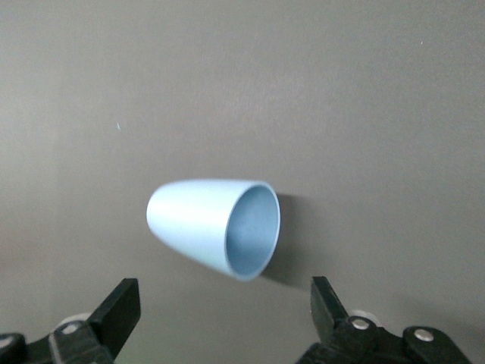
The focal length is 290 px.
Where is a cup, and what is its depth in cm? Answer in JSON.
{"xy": [221, 223], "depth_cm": 20.6}
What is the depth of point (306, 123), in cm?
25.8
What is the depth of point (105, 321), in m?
0.116
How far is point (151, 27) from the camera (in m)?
0.351
